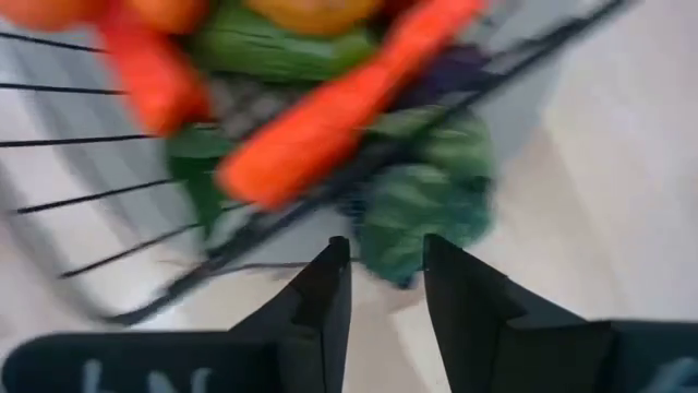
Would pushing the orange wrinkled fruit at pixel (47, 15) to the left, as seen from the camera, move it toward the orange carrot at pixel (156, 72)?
No.

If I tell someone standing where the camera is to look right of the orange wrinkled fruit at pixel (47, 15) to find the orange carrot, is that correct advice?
Yes.

